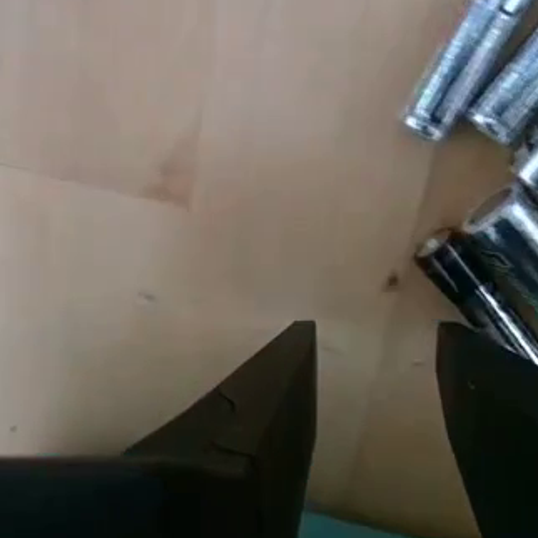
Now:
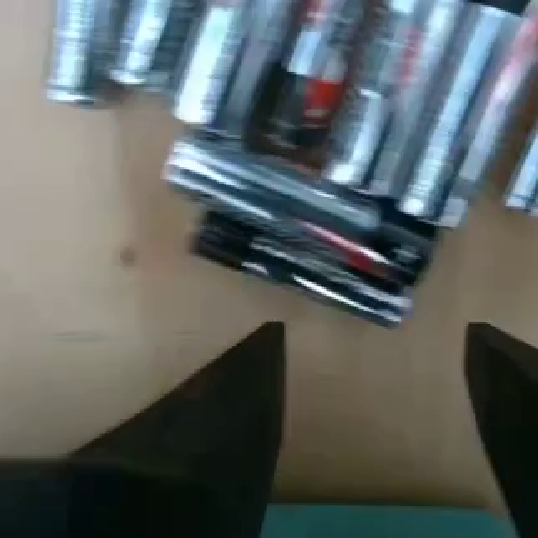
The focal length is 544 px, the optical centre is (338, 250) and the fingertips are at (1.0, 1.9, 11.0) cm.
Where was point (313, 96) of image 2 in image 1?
out of view
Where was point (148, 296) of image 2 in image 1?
[395, 323]
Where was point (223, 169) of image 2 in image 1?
[534, 239]
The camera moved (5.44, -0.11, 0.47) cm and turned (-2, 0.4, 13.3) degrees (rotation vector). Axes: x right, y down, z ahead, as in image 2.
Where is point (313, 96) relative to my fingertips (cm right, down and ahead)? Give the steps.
In image 1: out of view, so can't triangulate
Depth by eye ≈ 9.0 cm
Right of the camera = (x − centre x) × depth / focal length = (313 − 338) × 9.0 / 544 = -0.4 cm
Down from the camera = (y − centre y) × depth / focal length = (96 − 250) × 9.0 / 544 = -2.5 cm
Offset = (right, down, depth) − fingertips = (-0.4, -2.5, 9.0) − (1.0, 1.9, 11.0) = (-1.4, -4.4, -2.0) cm
Between the fingers? no
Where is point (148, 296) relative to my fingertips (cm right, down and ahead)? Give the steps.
In image 1: (395, 323)
Lens distortion: small
Without the rotation = (395, 323) rotated by (2, -0.4, -13.3) degrees = (404, 289)
Disparity in x = 404 − 148 = 256 px
Pixels from centre = 404 − 338 = 66 px
Depth = (focal length × move right − pixels from centre × move ahead) / disparity = (544 × 5.44 − 66 × 0.47) / 256 = (2959.36 − 31.02) / 256 = 2928.34 / 256 = 11.4 cm
Right of the camera = (x − centre x) × depth / focal length = (148 − 338) × 11.4 / 544 = -4.0 cm
Down from the camera = (y − centre y) × depth / focal length = (296 − 250) × 11.4 / 544 = 1.0 cm
Offset = (right, down, depth) − fingertips = (-4.0, 1.0, 11.4) − (1.0, 1.9, 11.0) = (-5.0, -0.9, 0.4) cm
Between the fingers? no
